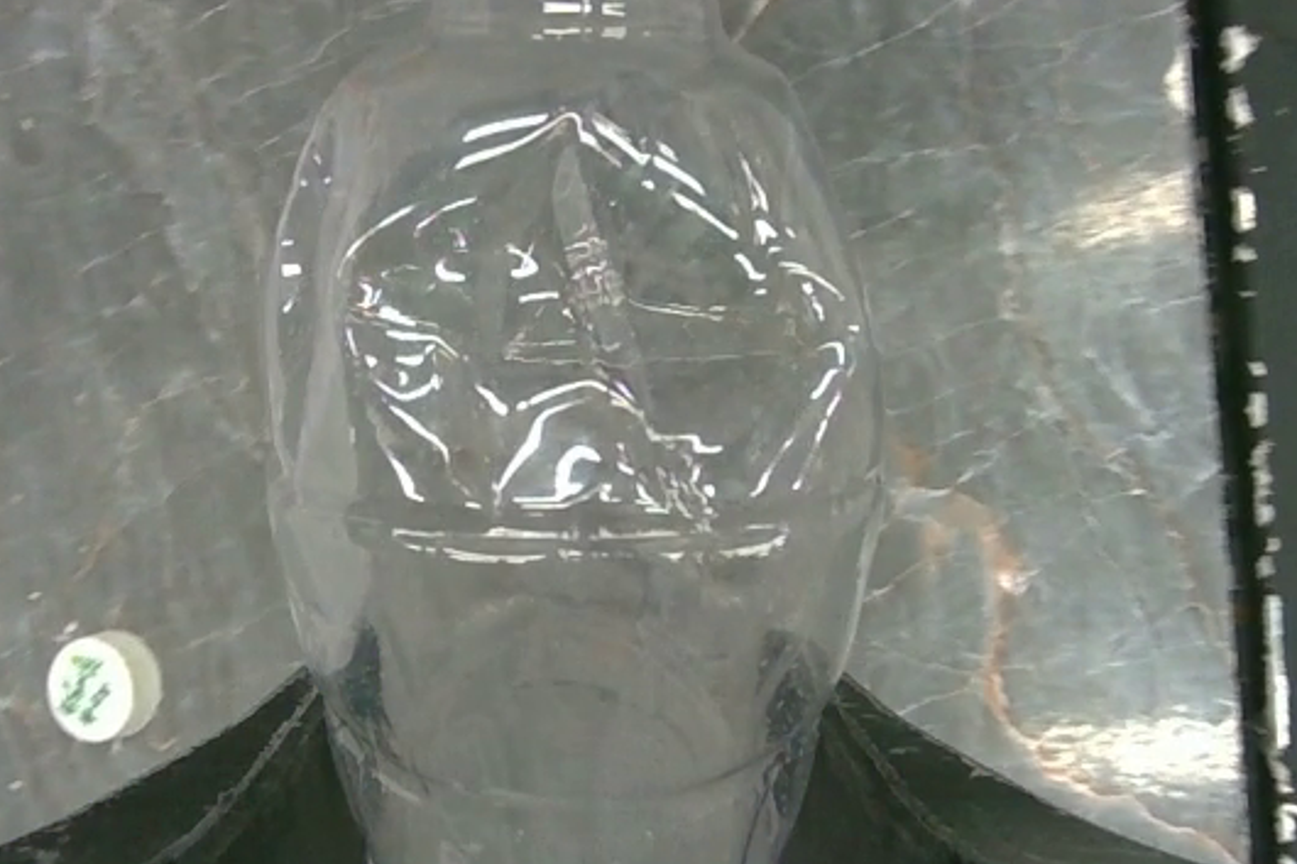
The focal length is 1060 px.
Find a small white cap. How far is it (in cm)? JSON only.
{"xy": [108, 671], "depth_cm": 29.1}
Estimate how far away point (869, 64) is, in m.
0.236
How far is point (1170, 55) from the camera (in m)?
0.218
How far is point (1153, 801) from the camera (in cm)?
22.5
